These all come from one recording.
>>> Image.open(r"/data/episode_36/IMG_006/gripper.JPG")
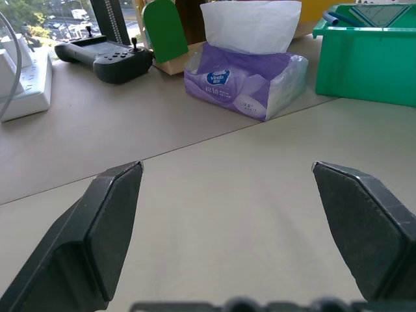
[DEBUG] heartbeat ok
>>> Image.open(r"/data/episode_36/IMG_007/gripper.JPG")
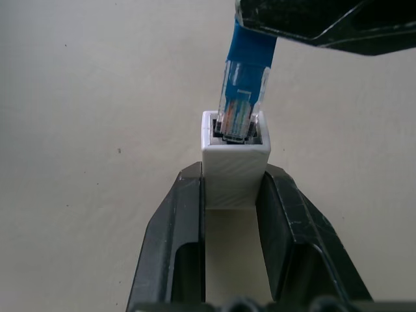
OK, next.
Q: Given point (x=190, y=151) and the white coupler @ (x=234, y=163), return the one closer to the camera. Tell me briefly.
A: The nearer one is the white coupler @ (x=234, y=163).
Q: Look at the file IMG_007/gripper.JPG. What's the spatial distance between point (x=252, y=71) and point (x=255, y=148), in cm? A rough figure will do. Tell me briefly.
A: About 2 cm, straight-line.
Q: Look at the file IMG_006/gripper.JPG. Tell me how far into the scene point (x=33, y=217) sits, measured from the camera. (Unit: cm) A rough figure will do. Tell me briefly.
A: Approximately 22 cm.
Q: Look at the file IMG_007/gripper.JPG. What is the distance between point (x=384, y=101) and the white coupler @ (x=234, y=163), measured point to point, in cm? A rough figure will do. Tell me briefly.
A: Somewhere around 11 cm.
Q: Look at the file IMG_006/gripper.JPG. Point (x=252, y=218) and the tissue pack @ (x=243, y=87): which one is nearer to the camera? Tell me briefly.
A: Point (x=252, y=218), I think.
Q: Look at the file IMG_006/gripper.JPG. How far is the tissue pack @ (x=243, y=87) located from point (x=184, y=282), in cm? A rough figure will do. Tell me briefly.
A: 20 cm or so.
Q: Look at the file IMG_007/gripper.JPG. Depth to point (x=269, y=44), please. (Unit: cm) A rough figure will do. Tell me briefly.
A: I'd estimate 7 cm.
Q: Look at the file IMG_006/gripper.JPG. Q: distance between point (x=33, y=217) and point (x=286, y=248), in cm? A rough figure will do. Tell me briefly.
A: About 21 cm, straight-line.
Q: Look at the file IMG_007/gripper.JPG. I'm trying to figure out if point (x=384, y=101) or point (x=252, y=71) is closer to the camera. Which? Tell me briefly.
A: That's point (x=252, y=71).
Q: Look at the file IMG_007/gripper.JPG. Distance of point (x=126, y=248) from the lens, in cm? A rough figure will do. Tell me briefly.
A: Point (x=126, y=248) sits about 10 cm away.
